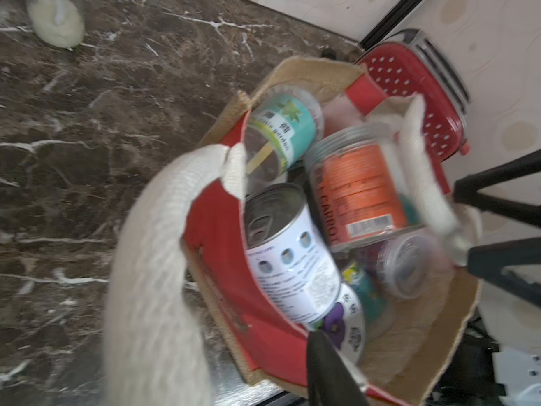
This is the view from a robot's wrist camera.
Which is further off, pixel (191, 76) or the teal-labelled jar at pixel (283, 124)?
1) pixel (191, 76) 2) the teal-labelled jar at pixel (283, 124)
1
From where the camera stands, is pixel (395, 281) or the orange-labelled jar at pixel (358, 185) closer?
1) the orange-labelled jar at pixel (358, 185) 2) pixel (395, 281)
1
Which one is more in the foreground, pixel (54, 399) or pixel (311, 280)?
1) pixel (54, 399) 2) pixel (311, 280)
2
